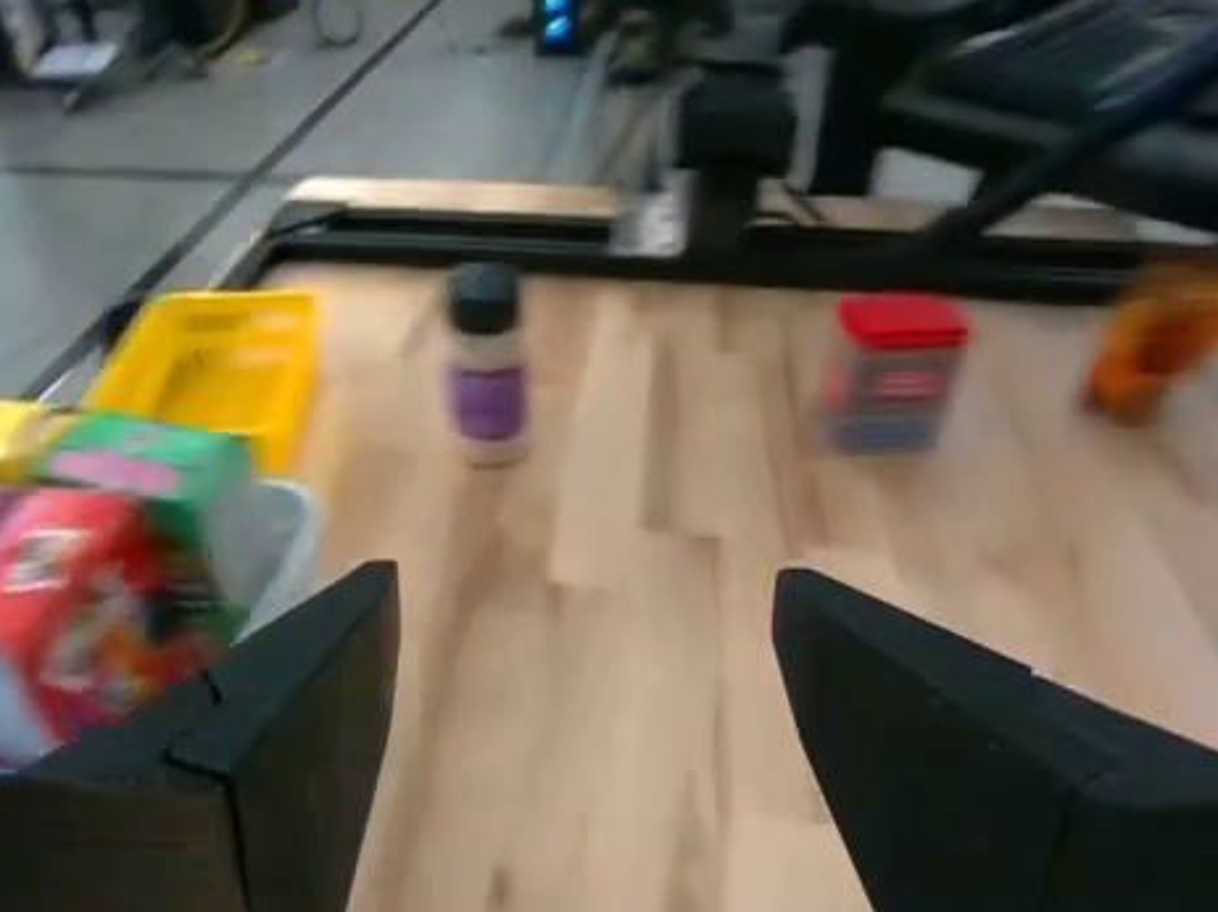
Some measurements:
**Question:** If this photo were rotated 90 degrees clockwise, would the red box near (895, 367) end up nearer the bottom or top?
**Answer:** bottom

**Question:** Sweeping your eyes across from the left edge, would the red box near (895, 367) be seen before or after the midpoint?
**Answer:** after

